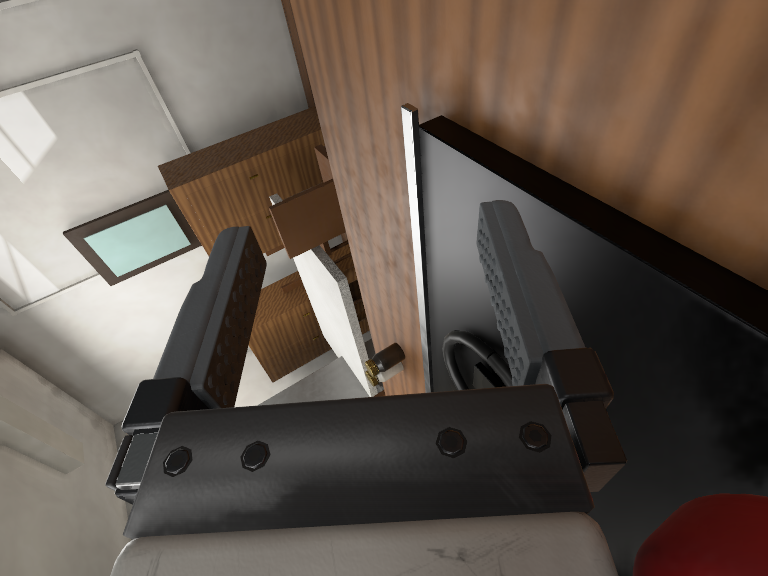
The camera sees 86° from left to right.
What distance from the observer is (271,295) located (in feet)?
13.46

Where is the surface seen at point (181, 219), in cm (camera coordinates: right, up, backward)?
(-175.6, 59.4, -354.8)

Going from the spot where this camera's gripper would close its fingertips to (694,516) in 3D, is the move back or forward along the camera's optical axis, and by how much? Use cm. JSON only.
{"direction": "back", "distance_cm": 8.8}

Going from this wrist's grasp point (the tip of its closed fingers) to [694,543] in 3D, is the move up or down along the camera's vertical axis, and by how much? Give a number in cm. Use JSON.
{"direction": "down", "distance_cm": 4.0}

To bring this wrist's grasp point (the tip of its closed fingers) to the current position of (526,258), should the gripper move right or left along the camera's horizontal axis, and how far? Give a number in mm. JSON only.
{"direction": "right", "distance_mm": 41}

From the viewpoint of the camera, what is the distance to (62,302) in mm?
3516

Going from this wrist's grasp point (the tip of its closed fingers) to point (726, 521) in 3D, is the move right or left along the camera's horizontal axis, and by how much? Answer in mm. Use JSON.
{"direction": "right", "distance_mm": 37}

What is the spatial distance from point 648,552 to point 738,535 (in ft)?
0.04

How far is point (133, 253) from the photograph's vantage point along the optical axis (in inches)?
136.63

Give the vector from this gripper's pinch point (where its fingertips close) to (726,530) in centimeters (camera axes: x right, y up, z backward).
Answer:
(3.6, -3.9, 9.3)

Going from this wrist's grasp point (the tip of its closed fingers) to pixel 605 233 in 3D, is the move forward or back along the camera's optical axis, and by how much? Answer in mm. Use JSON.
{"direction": "forward", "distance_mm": 172}

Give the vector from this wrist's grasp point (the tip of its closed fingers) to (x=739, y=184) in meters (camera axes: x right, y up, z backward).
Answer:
(0.212, 0.043, -0.109)

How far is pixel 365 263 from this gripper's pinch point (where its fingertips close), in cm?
86.3

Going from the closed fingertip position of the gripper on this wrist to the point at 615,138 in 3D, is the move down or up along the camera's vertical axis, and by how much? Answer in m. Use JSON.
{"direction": "up", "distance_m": 0.089}

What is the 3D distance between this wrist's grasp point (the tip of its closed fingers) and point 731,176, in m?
0.24

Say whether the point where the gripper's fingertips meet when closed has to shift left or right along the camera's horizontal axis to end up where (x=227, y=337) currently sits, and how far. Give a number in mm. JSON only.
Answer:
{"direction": "left", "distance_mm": 33}

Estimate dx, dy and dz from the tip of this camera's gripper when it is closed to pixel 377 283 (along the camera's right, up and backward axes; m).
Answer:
(-0.010, -0.006, -0.853)

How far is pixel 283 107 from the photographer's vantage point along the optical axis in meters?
3.53
